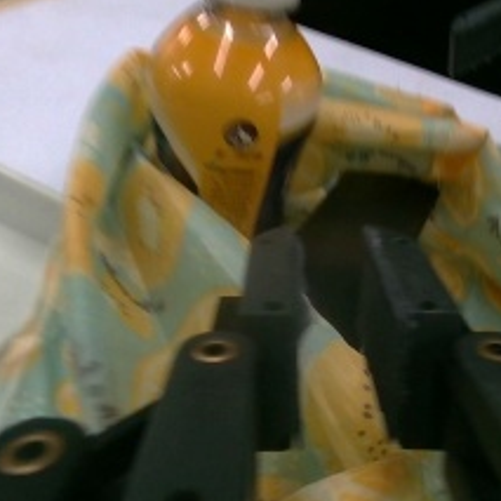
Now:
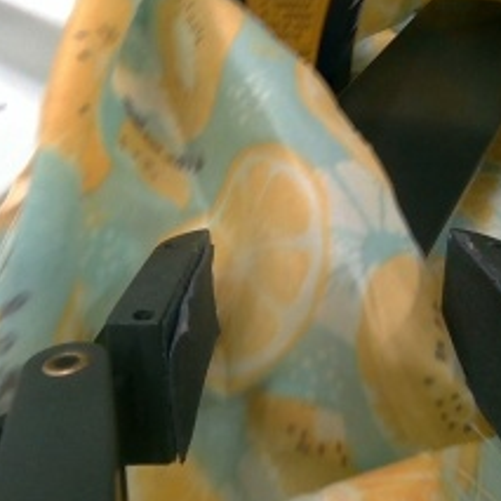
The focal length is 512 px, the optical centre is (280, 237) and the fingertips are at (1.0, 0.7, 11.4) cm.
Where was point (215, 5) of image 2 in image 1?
[172, 190]
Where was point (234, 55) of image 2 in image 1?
[190, 225]
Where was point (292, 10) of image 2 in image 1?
[233, 206]
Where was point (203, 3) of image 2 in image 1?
[162, 187]
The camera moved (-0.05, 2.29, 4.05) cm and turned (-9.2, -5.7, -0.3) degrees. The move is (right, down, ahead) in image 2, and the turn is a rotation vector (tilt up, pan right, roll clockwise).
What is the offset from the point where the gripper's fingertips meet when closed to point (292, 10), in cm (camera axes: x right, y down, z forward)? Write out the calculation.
Same point in image 1: (233, 206)
Lens distortion: small
Corrected for the turn = (233, 206) rotated by (9.2, 5.7, 0.3) degrees = (284, 122)
Shift in y = 122 − 10 = 112 px
Pixels from centre = 122 − 237 = -115 px
Depth = (focal length × move down − pixels from centre × move ahead) ÷ shift = (512 × 2.29 − (-115) × 4.05) ÷ 112 = (1172.48 − (-465.75)) ÷ 112 = 1638.23 ÷ 112 = 14.6 cm
Right of the camera = (x − centre x) × depth ÷ focal length = (292 − 280) × 14.6 ÷ 512 = 0.3 cm
Down from the camera = (y − centre y) × depth ÷ focal length = (10 − 237) × 14.6 ÷ 512 = -6.5 cm
From the fingertips = (right, down, depth) − fingertips = (0.3, -6.5, 14.6) − (1.0, 0.7, 11.4) = (-0.7, -7.2, 3.2) cm
Would the fingertips close on that exact spot? no
